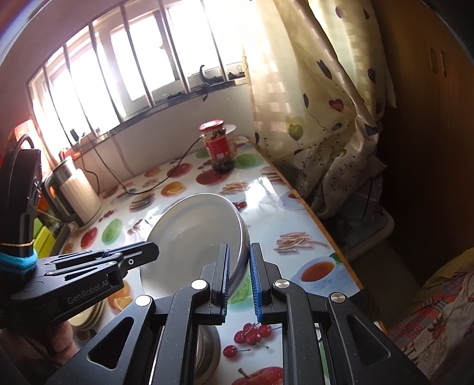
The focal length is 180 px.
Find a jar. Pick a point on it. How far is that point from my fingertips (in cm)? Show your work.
Where the fingertips would meet: at (238, 252), depth ≈ 12.9 cm
Jar: at (213, 131), depth ≈ 41.9 cm
Forward = object depth - fingertip depth = 41.9 - 12.9 = 29.0 cm
Right of the fingertips ≈ -5.8 cm
Down from the fingertips ≈ -20.7 cm
Straight-line distance = √(forward² + right² + down²) = √(29.0² + (-5.8)² + (-20.7)²) = 36.1 cm
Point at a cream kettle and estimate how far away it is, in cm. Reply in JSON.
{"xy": [86, 207], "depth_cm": 45.5}
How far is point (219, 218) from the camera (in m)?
0.15
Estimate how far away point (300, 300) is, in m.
0.07
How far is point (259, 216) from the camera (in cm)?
33.5
